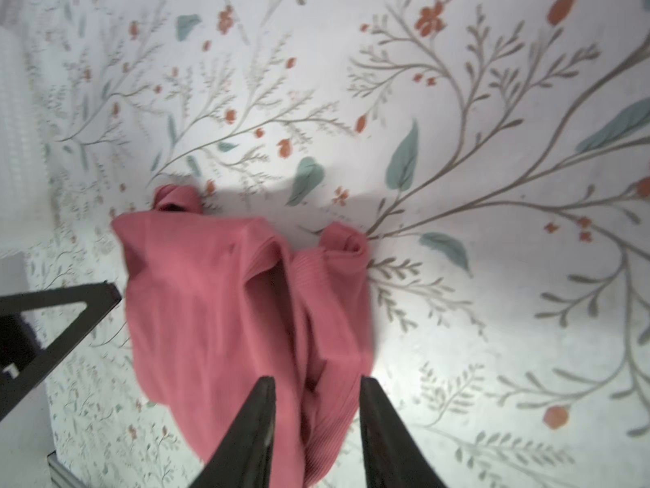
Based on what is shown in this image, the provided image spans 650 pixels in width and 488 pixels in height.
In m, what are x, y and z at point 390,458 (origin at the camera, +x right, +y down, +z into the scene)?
(0.014, 0.045, 0.062)

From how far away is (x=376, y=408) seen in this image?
0.254 feet

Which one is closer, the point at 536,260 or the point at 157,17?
the point at 536,260

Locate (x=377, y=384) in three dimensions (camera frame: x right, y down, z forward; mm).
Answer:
(17, 42, 89)

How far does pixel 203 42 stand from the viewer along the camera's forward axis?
0.202 m

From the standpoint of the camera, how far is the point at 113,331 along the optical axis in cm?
33.7

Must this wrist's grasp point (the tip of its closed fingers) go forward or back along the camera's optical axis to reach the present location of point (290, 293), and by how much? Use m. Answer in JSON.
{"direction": "forward", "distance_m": 0.061}

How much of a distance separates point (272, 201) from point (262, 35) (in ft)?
0.332

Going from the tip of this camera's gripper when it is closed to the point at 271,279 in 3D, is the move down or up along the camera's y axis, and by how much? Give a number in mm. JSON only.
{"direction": "up", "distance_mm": 29}

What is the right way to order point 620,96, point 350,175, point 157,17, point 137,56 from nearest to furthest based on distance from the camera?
point 620,96 → point 350,175 → point 157,17 → point 137,56

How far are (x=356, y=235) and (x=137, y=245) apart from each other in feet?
0.556

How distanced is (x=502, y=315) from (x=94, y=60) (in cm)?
43.3

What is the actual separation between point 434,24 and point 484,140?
2.21 inches

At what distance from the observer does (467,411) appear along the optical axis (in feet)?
0.455

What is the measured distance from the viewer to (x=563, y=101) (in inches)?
4.22

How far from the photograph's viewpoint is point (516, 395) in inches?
5.01

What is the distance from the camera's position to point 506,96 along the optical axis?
0.116m

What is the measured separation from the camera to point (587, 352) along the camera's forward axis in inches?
4.45

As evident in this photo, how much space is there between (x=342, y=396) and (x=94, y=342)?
39.9cm

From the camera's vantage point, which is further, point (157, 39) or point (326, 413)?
point (157, 39)

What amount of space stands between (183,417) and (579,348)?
0.748 feet

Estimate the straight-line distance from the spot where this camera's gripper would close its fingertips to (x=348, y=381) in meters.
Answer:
0.067

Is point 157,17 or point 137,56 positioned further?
point 137,56

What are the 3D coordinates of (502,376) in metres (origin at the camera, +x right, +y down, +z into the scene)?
(0.082, 0.057, 0.129)

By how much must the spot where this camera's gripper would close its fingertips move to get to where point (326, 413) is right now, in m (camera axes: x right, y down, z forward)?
(0.004, 0.044, 0.066)

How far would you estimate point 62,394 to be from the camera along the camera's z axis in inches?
18.50

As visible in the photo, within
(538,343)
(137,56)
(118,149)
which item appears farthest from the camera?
(118,149)
